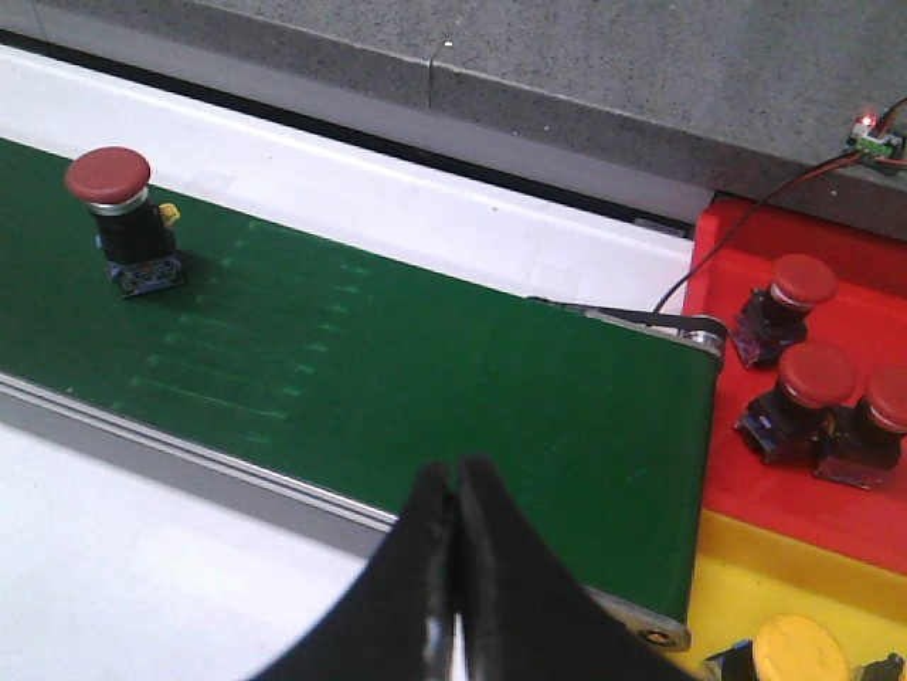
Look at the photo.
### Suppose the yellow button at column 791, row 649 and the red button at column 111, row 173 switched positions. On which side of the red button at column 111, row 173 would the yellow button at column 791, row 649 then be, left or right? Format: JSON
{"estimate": "left"}

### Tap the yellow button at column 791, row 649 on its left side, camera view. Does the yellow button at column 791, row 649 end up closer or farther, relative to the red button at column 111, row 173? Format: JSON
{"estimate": "farther"}

